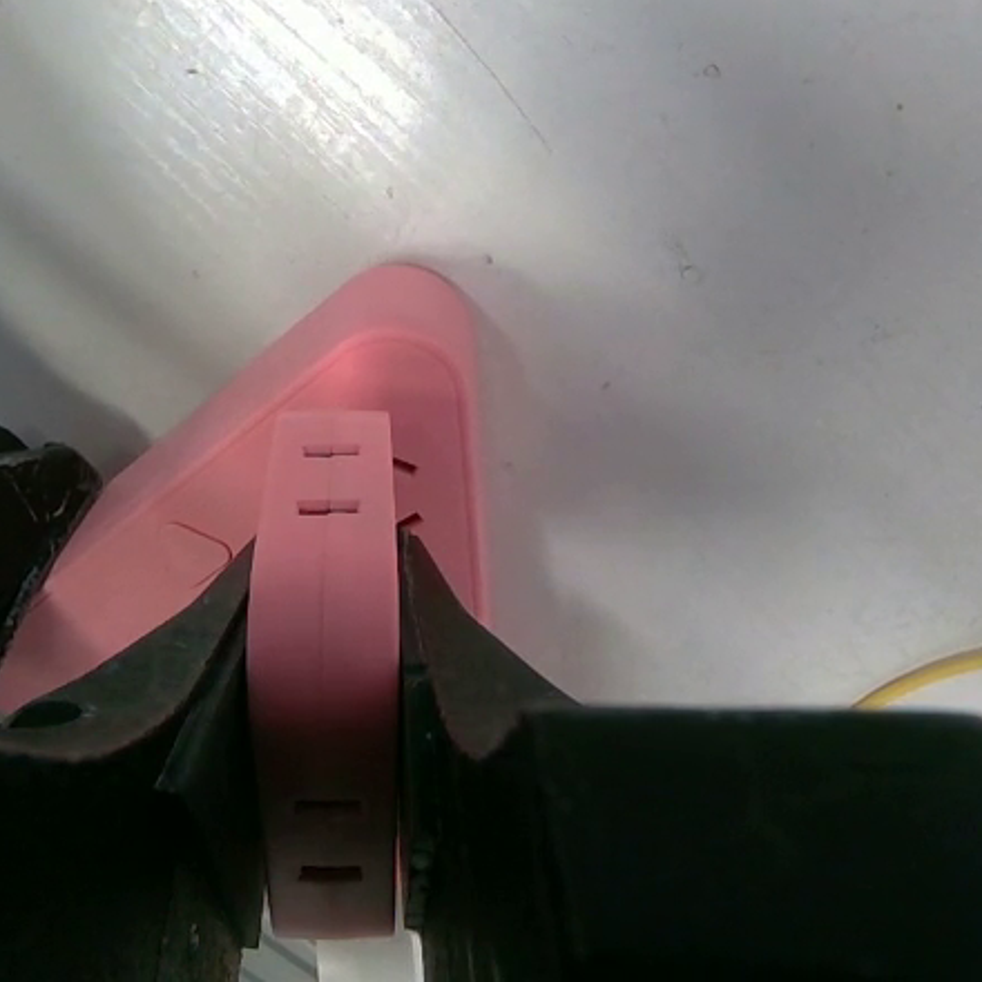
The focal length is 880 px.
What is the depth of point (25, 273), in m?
0.194
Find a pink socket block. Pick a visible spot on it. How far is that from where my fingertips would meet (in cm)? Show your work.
Where the fingertips would meet: pixel (339, 551), depth ≈ 14.9 cm
Pink socket block: pixel (324, 552), depth ≈ 10.1 cm
Ahead = object depth − fingertip depth = 10.1 − 14.9 = -4.8 cm
Right of the fingertips ≈ 0.0 cm
Down from the fingertips ≈ -0.6 cm
Distance = √(ahead² + right² + down²) = √((-4.8)² + 0.0² + (-0.6)²) = 4.8 cm
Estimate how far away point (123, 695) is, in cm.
8.0
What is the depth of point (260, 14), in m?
0.152
